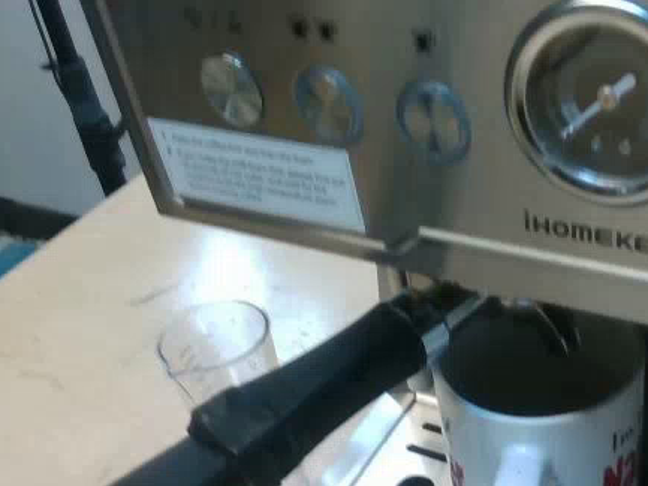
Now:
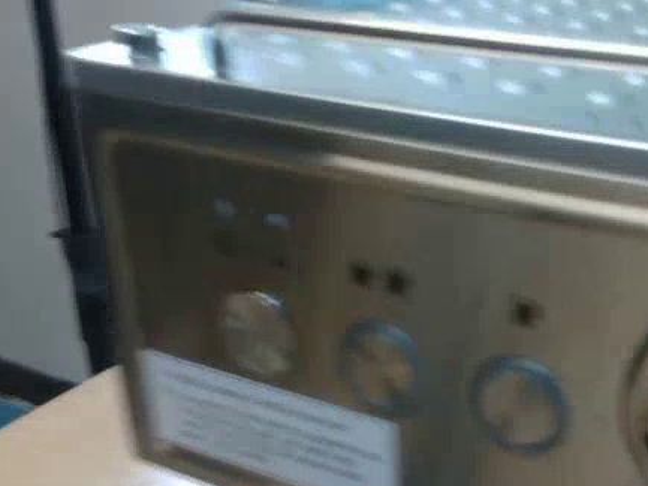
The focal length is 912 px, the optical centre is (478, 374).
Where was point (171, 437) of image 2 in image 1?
[182, 191]
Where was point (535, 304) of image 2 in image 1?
[429, 33]
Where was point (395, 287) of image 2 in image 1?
[325, 35]
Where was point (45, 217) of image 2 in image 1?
[36, 51]
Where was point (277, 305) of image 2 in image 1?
[242, 64]
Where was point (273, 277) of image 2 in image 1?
[233, 41]
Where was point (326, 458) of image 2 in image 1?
[302, 189]
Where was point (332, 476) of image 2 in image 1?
[309, 203]
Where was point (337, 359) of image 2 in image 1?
[295, 104]
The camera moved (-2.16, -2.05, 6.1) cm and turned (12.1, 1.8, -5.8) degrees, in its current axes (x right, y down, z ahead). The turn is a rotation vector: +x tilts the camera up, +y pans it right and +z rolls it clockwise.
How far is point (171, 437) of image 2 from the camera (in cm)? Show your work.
In image 1: (182, 191)
Lens distortion: small
Corrected for the turn = (182, 191) rotated by (-12.1, -1.8, 5.8) degrees = (167, 355)
Disparity in y = 355 - 437 = -82 px
Pixels from centre = 355 - 374 = -19 px
Depth = (focal length * move down - pixels from centre * move ahead) / disparity = (912 * (-2.05) - (-19) * 6.1) / (-82) = (-1869.6 - (-115.9)) / (-82) = -1753.7 / (-82) = 21.4 cm
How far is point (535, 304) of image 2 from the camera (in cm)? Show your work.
In image 1: (429, 33)
Lens distortion: small
Corrected for the turn = (429, 33) rotated by (-12.1, -1.8, 5.8) degrees = (427, 234)
Disparity in x = 427 - 535 = -108 px
Pixels from centre = 427 - 478 = -51 px
Depth = (focal length * move right - pixels from centre * move ahead) / disparity = (912 * (-2.16) - (-51) * 6.1) / (-108) = (-1969.92 - (-311.1)) / (-108) = -1658.82 / (-108) = 15.4 cm
